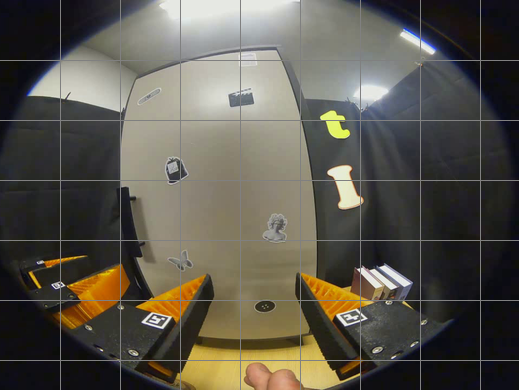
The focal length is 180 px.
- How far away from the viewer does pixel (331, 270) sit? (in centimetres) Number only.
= 83.5
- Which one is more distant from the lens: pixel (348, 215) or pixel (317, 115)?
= pixel (317, 115)
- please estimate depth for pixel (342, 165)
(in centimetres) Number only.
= 101.8
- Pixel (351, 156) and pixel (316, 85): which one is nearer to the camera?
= pixel (351, 156)
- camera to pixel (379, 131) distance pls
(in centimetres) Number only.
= 92.5
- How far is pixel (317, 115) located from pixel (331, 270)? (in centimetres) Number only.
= 121.4
